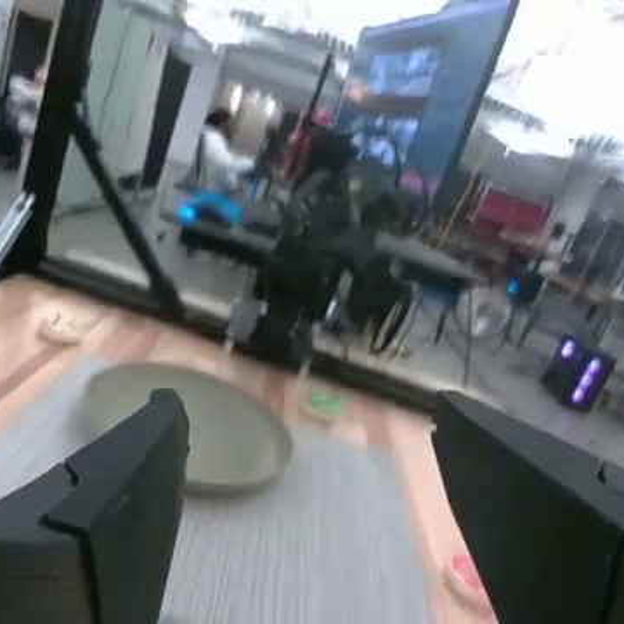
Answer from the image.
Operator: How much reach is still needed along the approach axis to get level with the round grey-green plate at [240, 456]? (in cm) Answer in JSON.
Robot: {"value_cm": 33.3}
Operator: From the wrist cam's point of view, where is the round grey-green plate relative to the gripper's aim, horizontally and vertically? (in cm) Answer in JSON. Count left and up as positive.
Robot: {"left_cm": 2.8, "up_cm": -24.1}
